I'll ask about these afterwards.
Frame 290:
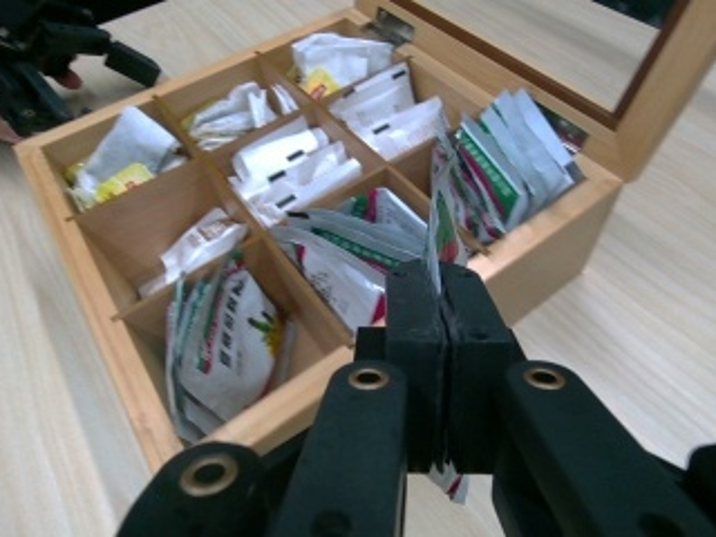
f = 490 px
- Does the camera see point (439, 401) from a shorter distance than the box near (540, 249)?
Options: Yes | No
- Yes
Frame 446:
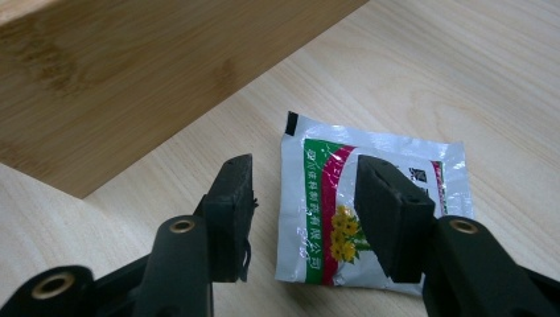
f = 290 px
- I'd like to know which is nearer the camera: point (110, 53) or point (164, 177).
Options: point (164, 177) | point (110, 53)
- point (110, 53)
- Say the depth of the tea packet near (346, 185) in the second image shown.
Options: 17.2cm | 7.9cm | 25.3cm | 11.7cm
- 11.7cm
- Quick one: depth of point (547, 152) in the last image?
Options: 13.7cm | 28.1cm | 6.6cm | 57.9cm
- 13.7cm
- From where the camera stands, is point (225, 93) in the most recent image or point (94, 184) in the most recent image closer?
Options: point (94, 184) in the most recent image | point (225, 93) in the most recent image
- point (94, 184) in the most recent image
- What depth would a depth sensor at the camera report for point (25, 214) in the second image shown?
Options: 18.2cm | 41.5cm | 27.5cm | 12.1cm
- 12.1cm
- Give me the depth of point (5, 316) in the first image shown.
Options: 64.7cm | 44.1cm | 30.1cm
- 30.1cm
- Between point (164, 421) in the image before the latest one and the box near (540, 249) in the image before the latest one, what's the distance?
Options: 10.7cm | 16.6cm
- 16.6cm
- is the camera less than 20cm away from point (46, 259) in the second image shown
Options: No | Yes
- Yes
